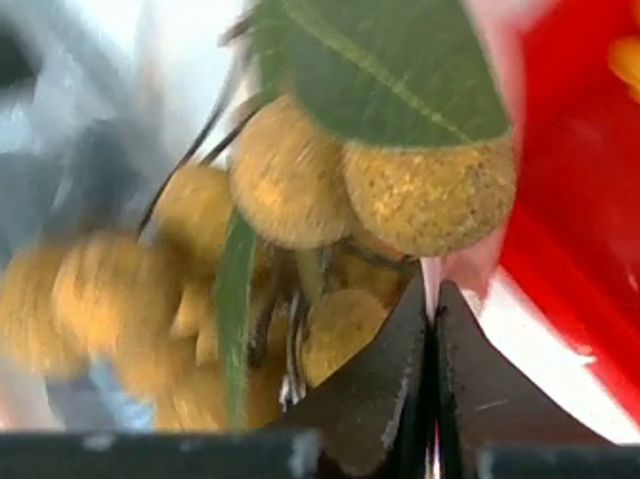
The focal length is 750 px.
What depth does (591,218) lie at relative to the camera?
0.38m

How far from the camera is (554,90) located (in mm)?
354

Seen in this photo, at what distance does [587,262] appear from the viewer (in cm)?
38.2

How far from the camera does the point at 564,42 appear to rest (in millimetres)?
326

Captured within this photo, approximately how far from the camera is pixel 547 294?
328 mm

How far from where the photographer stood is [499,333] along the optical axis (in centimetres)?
40.2

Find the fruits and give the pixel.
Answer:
[425, 191]

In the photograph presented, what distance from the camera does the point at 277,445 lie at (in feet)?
0.14

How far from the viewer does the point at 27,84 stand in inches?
6.26
